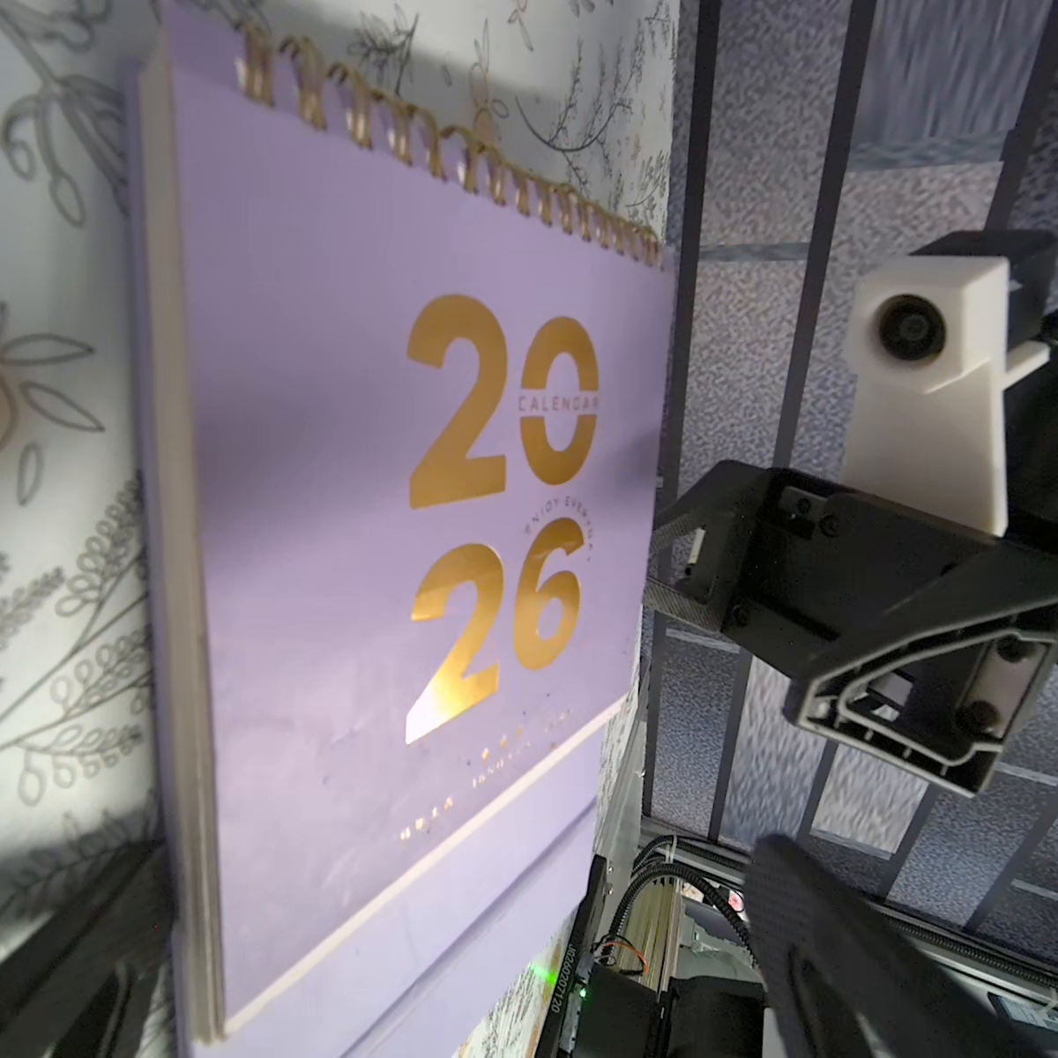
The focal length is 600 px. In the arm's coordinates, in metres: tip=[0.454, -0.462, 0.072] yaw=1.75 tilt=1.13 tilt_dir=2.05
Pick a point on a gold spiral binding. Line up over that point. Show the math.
Gold spiral binding: pixel (606, 229)
Going straight down, the gripper lands at: (309, 808)
Error right in the picture ~ 0.094 m
Error up in the picture ~ 0.109 m
Picture right, in the arm's axes = (cos(yaw), sin(yaw)) = (cos(1.75), sin(1.75)) = (-0.178, 0.984)
Picture up, in the arm's axes = (-sin(yaw), cos(yaw)) = (-0.984, -0.178)
Move = error right * picture right + error up * picture up = 0.094 * (-0.178, 0.984) + 0.109 * (-0.984, -0.178) = (-0.124, 0.073) m
Goal = tip + move = (0.454, -0.462) + (-0.124, 0.073) = (0.330, -0.389) m
Distance to move = sqrt((-0.124)**2 + 0.073**2) = 0.144 m
Lined up before the move (within 0.02 m)? 0.144 >= 0.02, so no
